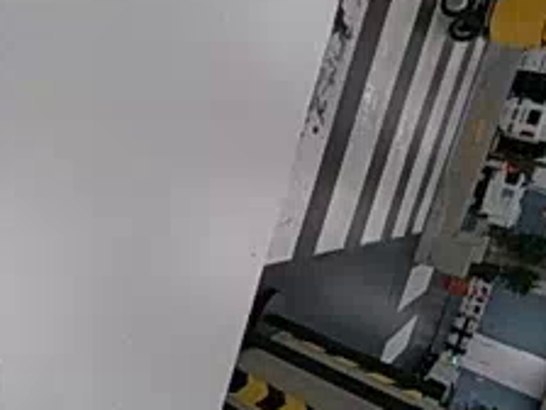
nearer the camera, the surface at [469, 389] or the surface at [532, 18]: surface at [532, 18]
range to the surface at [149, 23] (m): 0.31
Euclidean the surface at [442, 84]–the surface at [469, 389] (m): 10.77
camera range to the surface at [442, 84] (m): 4.73
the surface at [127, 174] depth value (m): 0.33
